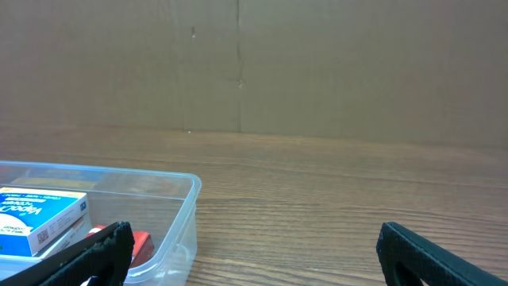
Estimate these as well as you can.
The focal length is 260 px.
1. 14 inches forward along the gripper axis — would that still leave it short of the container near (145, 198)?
no
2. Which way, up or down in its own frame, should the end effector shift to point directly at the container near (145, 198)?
down
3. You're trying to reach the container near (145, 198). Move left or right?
left
